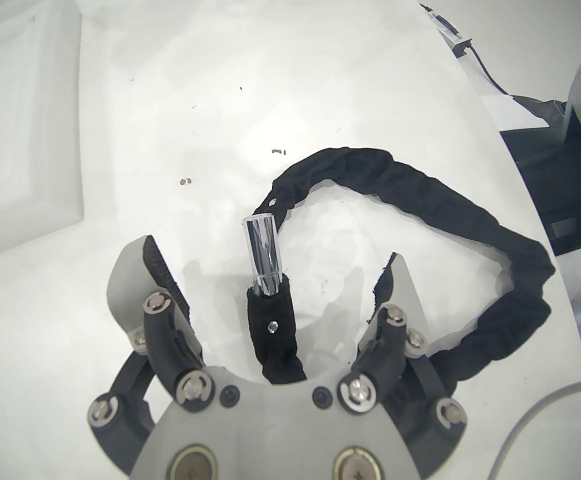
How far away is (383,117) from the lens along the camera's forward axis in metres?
0.187

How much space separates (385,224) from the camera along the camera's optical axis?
16.3 cm

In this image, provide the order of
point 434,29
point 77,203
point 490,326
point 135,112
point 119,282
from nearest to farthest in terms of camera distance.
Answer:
point 119,282
point 490,326
point 77,203
point 135,112
point 434,29

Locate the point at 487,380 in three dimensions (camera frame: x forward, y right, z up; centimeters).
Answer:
(13.5, 14.3, -9.2)

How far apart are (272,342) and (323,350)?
0.043 m

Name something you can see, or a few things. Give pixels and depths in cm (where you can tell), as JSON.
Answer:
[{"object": "black sleeved chain lock", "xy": [455, 205]}, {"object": "chrome lock barrel", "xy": [263, 248], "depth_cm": 11.6}]

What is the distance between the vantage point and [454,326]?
144mm

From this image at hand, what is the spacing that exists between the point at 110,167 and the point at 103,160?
0.012m

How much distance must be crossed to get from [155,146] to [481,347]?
0.935ft

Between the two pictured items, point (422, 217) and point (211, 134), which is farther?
point (211, 134)

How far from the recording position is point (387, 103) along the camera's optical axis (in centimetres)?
19.1

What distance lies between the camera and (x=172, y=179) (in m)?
0.175

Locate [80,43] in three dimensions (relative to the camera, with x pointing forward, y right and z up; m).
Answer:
(0.221, -0.231, 0.234)

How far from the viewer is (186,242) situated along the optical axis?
162 millimetres

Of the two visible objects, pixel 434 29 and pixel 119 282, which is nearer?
pixel 119 282

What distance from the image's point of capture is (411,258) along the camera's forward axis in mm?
157

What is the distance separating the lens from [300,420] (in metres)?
0.053

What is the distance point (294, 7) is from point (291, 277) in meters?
0.296
